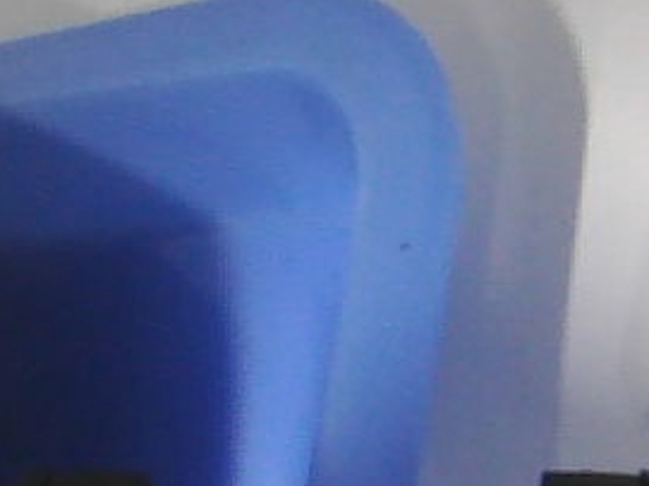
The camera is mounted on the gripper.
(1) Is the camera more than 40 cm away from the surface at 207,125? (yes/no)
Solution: no
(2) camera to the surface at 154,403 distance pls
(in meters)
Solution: 0.194 m
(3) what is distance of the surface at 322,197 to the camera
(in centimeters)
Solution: 18.2 cm
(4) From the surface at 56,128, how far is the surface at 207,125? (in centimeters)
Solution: 2.7 cm
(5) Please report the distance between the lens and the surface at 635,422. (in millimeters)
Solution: 158 mm
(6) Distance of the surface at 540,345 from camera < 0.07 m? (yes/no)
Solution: no
